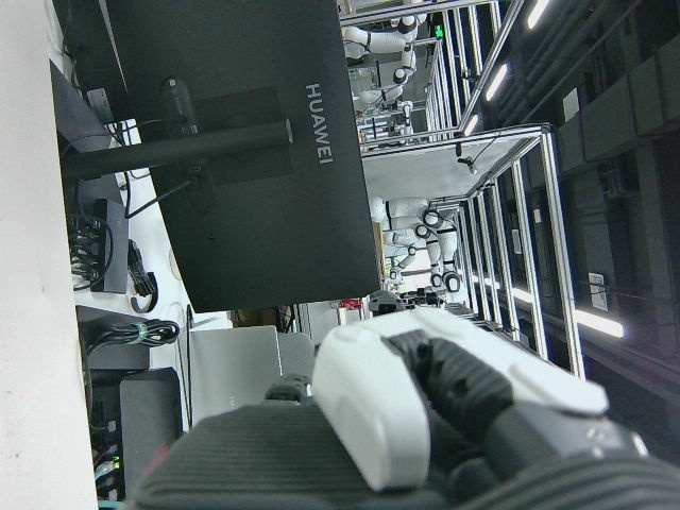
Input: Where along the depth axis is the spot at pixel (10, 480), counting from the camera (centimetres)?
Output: 44.2 centimetres
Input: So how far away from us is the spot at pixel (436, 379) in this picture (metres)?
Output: 0.100 metres
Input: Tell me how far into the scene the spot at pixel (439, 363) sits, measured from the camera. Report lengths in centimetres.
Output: 10.2 centimetres
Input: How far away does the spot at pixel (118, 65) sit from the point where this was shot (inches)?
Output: 28.9 inches
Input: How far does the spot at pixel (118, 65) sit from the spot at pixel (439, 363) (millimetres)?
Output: 789 millimetres
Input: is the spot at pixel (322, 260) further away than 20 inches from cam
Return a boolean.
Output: true
